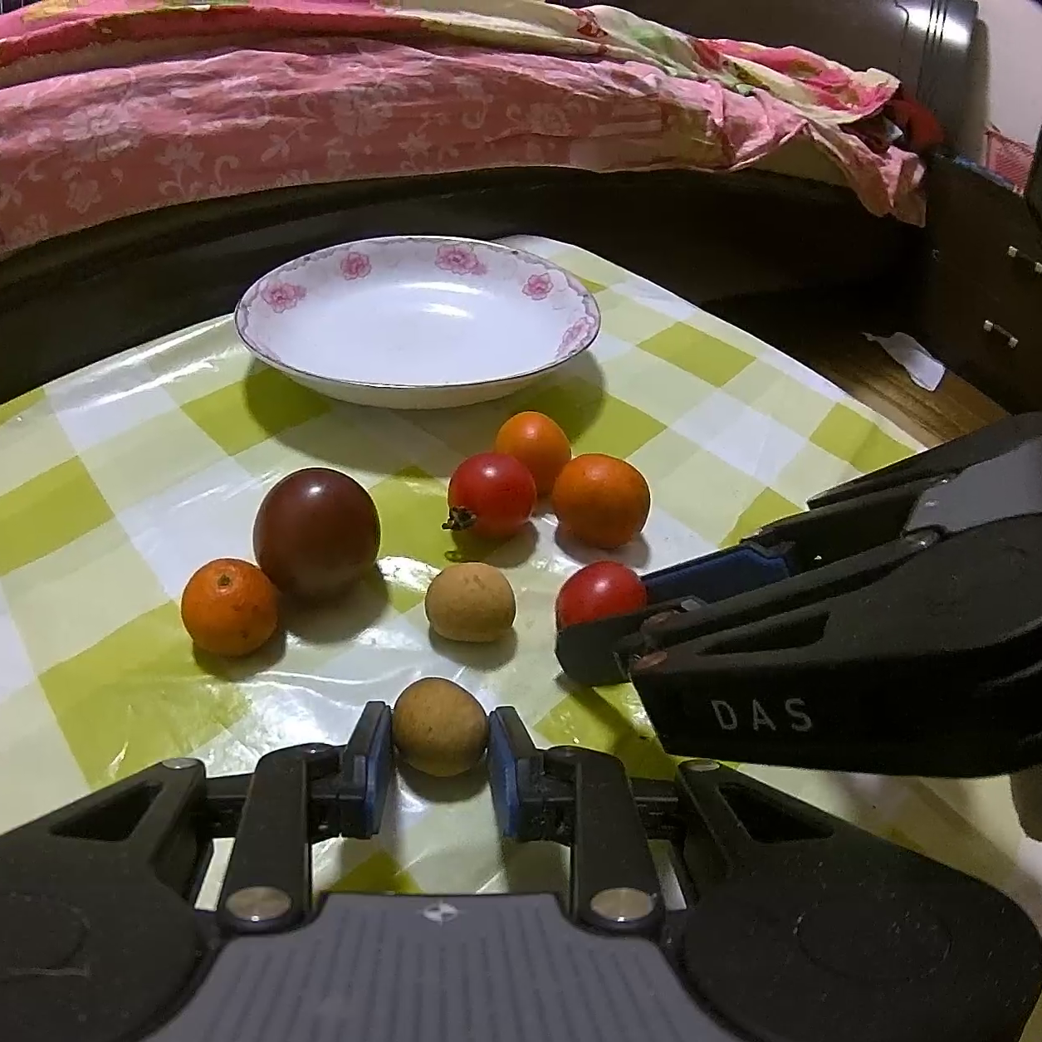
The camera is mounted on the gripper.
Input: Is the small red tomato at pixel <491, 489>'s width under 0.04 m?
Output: Yes.
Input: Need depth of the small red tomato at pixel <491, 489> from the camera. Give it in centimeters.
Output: It's about 20.5 cm away.
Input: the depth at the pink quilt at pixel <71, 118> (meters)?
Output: It's 0.222 m away.
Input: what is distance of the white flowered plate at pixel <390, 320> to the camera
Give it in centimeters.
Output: It's roughly 31.7 cm from the lens.
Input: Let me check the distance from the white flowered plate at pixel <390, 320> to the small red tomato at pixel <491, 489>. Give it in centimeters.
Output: Estimated: 16.3 cm.
